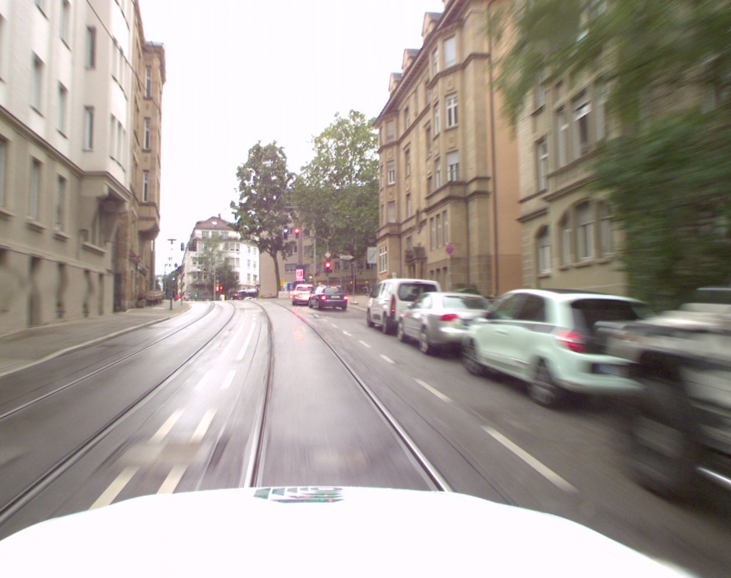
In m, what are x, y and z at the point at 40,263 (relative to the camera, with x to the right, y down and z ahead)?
(-10.68, -0.82, 16.39)

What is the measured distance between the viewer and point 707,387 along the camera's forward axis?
13.3 ft

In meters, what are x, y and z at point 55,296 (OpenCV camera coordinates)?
(-10.92, 0.26, 17.67)

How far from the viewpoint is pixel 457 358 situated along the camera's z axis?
11.8 metres

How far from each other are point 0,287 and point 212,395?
35.9 ft

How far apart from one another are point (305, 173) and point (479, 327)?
205ft

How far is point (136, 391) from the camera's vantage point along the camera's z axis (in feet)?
23.9

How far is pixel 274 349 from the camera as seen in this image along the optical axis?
12147 millimetres

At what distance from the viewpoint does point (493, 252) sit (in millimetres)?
29539

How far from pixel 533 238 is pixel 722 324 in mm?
20626

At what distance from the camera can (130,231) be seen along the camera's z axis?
95.7ft

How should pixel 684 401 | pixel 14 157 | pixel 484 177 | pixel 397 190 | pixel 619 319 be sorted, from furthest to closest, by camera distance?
pixel 397 190 > pixel 484 177 > pixel 14 157 > pixel 619 319 > pixel 684 401

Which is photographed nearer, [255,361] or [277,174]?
[255,361]

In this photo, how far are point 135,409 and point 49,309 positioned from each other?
44.4ft

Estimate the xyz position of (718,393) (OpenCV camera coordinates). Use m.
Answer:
(2.27, 0.68, 3.95)

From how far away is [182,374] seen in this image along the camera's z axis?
8.78m

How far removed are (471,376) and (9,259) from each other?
13088mm

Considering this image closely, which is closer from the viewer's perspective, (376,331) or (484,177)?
(376,331)

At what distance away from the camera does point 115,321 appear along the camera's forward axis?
1924 cm

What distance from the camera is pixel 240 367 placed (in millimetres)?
9543

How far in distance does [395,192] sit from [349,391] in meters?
37.9

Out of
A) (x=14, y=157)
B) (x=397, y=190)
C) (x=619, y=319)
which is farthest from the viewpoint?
(x=397, y=190)

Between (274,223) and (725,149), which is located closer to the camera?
(725,149)
